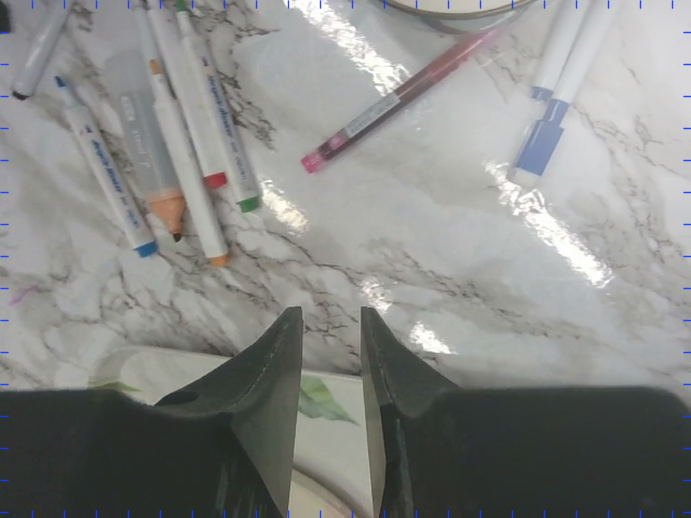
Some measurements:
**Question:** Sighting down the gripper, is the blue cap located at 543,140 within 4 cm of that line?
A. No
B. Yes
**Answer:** A.

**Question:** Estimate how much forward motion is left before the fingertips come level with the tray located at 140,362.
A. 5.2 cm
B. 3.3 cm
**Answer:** A.

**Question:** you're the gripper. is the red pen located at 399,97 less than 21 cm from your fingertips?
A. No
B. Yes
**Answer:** B.

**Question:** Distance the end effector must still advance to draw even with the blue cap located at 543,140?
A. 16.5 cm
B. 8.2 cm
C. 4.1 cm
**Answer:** B.

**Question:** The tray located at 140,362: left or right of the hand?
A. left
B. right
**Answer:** A.

